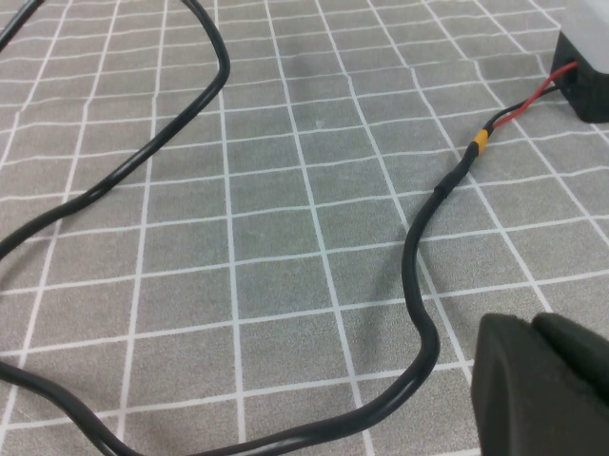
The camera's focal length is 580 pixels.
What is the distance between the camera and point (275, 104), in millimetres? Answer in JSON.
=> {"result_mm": 407}
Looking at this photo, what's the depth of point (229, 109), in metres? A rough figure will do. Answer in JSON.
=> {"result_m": 0.41}
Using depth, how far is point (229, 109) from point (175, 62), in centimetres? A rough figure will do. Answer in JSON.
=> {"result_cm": 9}
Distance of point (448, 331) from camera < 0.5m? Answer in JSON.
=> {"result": true}
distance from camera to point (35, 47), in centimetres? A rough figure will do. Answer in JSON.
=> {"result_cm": 51}
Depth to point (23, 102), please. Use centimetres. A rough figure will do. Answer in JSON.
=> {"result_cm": 44}
